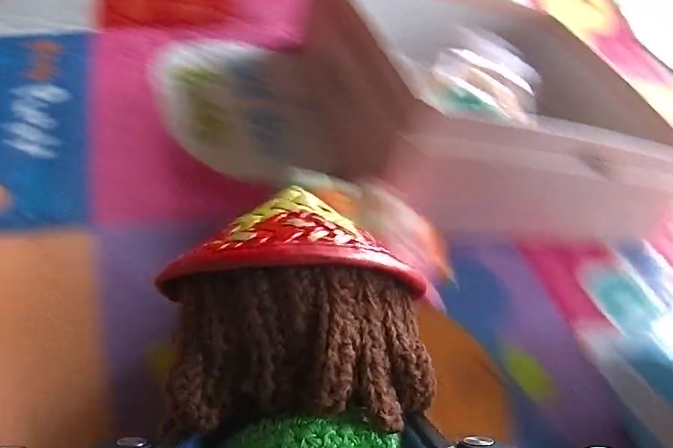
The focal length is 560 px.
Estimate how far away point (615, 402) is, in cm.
21.2
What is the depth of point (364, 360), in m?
0.117
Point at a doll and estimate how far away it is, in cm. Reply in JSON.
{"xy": [302, 366], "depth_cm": 11.5}
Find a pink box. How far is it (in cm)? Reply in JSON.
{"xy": [601, 164], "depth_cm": 24.0}
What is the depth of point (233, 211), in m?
0.236
